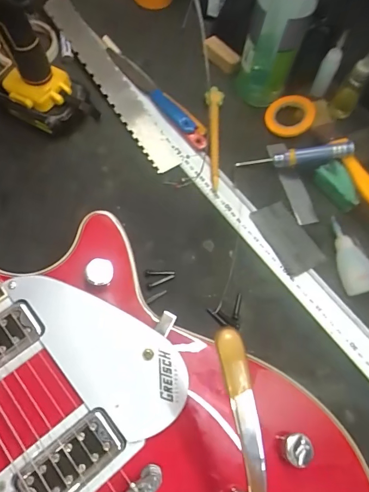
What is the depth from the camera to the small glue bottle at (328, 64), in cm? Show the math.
Opposite edges: (347, 30), (313, 98)
Physical size parallel to the image plane ≈ 9.6 cm
Apparent size = sqrt((347 - 313)^2 + (98 - 30)^2) = 76 px
Focal length ≈ 370 px
Distance = focal length * physical size / apparent size = 370 * 9.6 / 76 = 46.7 cm
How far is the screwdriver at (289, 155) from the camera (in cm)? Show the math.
Opposite edges: (236, 167), (354, 147)
Physical size parallel to the image plane ≈ 14.5 cm
Apparent size = sqrt((354 - 236)^2 + (167 - 147)^2) = 120 px
Distance = focal length * physical size / apparent size = 370 * 14.5 / 120 = 44.7 cm
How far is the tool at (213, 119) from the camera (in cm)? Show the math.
Opposite edges: (214, 86), (214, 193)
Physical size parallel to the image plane ≈ 13.5 cm
Apparent size = 193 - 86 = 107 px
Distance = focal length * physical size / apparent size = 370 * 13.5 / 107 = 46.7 cm
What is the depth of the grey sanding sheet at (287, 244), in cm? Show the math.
Opposite edges: (266, 206), (309, 270)
Physical size parallel to the image plane ≈ 8.7 cm
Apparent size = sqrt((309 - 266)^2 + (270 - 206)^2) = 77 px
Distance = focal length * physical size / apparent size = 370 * 8.7 / 77 = 41.8 cm
